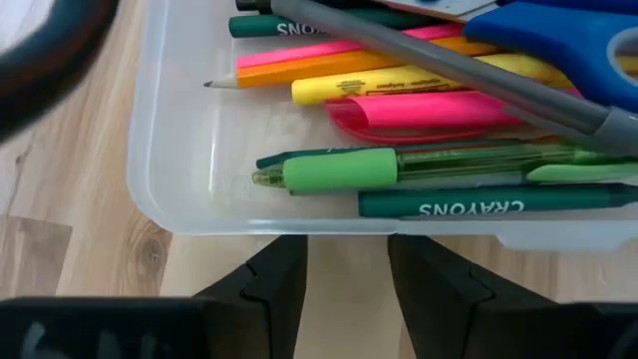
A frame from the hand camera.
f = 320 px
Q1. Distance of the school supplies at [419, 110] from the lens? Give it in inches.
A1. 4

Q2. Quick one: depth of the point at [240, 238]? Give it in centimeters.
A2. 12

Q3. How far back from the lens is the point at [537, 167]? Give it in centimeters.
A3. 10

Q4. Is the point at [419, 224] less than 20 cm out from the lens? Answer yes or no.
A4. Yes

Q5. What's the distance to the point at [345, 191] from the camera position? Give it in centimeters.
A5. 12

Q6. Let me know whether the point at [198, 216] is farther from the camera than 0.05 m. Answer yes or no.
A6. Yes

